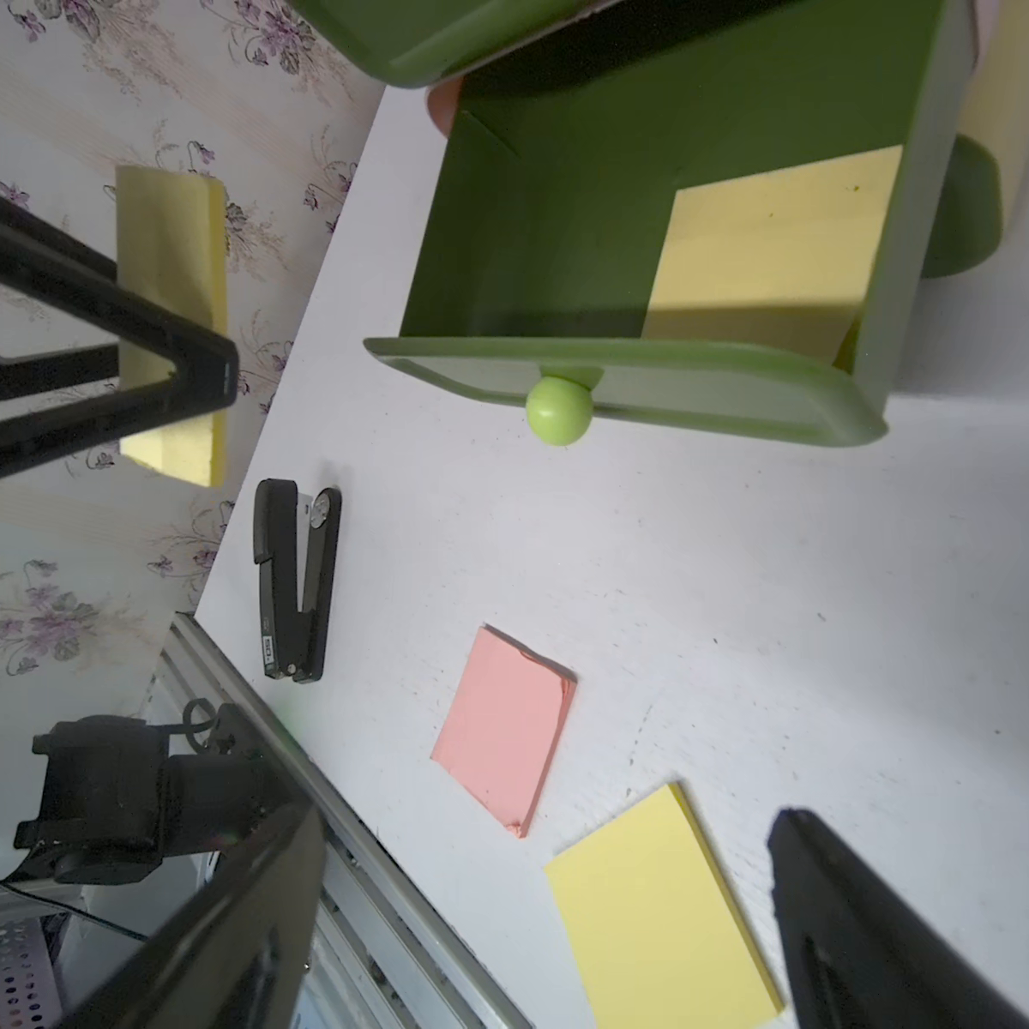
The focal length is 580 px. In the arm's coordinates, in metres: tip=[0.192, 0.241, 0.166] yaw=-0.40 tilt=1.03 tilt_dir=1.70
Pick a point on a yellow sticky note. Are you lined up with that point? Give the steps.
Yellow sticky note: pixel (671, 966)
Spot straight below the gripper: (819, 796)
Error right in the picture: about -0.064 m
Error up in the picture: about -0.060 m
Picture right, in the arm's axes = (cos(yaw), sin(yaw)) = (cos(-0.40), sin(-0.40)) = (0.921, -0.389)
Picture up, in the arm's axes = (-sin(yaw), cos(yaw)) = (0.389, 0.921)
Move = error right * picture right + error up * picture up = -0.064 * (0.921, -0.389) + (-0.060) * (0.389, 0.921) = (-0.082, -0.030) m
New position = tip + move = (0.192, 0.241) + (-0.082, -0.030) = (0.110, 0.211) m
Length of the move = sqrt((-0.082)^2 + (-0.030)^2) = 0.087 m
Lined up (within 0.02 m)? 0.087 >= 0.02, so no
